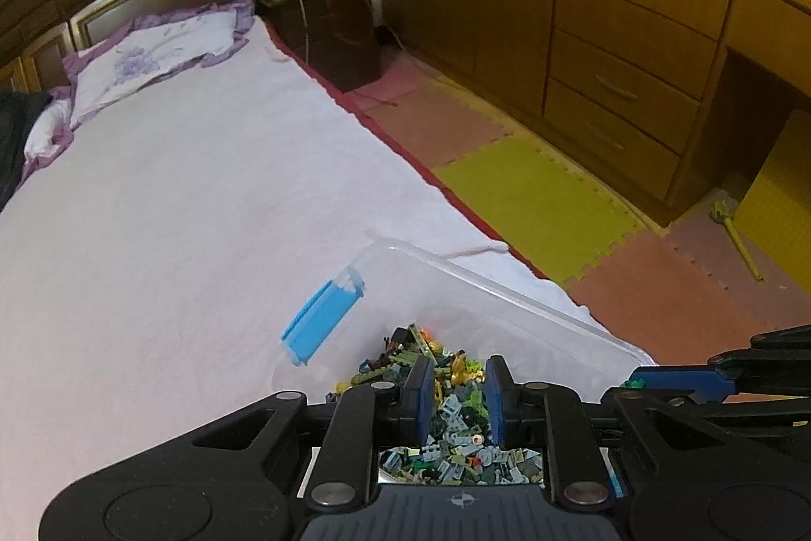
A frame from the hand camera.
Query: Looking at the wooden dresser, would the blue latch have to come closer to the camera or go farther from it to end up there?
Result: farther
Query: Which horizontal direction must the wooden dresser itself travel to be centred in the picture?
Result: left
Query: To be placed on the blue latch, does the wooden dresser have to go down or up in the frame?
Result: down
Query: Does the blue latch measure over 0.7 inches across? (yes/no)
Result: yes
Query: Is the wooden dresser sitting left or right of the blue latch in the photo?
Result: right
